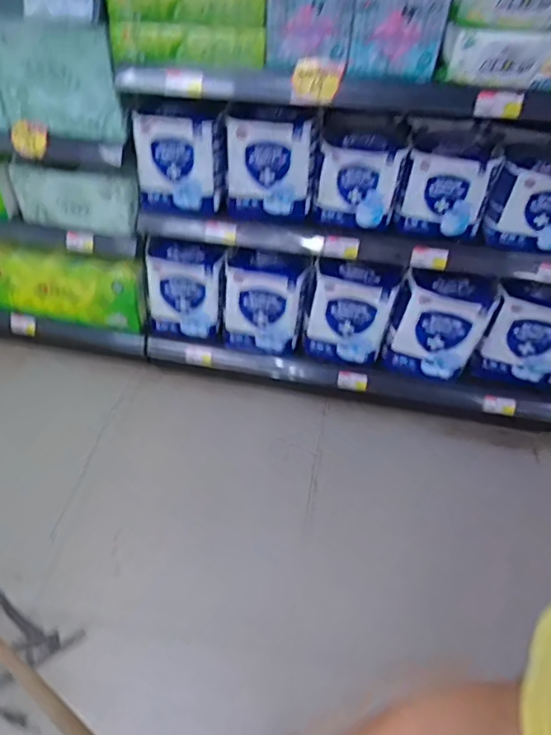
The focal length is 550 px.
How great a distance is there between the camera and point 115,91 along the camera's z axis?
4.245 ft

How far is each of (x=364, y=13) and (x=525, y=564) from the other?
1.682 metres

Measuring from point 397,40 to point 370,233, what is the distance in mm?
465

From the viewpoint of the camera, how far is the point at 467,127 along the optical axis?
1.618 metres

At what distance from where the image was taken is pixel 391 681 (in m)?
1.774

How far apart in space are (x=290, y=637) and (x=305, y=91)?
152.1cm

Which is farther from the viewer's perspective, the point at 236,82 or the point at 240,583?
the point at 240,583

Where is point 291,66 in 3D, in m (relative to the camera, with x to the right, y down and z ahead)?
(0.032, -0.672, 1.222)

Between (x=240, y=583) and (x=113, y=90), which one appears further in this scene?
(x=240, y=583)

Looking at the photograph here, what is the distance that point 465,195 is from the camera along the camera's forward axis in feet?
4.804

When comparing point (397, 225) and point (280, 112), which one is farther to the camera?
point (397, 225)

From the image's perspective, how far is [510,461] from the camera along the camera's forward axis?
1.944 meters

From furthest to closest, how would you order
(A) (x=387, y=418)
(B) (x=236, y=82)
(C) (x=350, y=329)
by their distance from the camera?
(A) (x=387, y=418), (C) (x=350, y=329), (B) (x=236, y=82)

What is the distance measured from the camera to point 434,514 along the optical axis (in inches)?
74.91

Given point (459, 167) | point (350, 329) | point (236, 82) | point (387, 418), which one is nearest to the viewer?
point (236, 82)

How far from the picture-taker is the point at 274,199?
1455 mm

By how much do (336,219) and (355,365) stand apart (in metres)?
0.498

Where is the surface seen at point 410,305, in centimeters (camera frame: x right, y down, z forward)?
(38.1, -18.0, 162.7)

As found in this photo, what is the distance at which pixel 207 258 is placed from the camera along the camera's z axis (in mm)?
1588

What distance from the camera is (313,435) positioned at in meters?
1.894

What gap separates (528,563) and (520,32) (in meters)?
1.543

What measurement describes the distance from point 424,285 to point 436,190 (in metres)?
0.270

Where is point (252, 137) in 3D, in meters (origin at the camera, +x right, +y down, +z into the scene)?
(-0.060, -0.571, 1.351)
